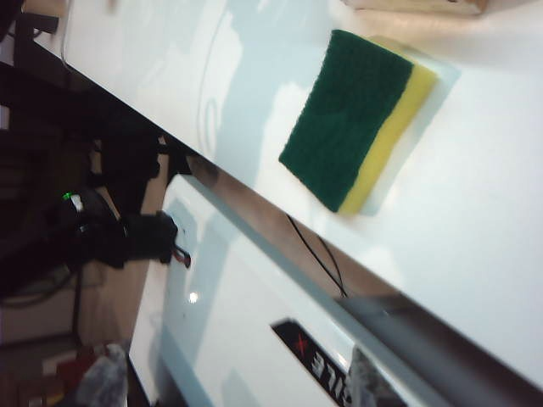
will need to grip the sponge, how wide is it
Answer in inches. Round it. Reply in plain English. The span of the sponge from edge to edge is 3 inches.
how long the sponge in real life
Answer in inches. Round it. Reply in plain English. Lengthwise, the sponge comes in at around 4 inches.
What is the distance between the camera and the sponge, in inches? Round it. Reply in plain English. Seen from the camera, the sponge lies at a depth of 9 inches.
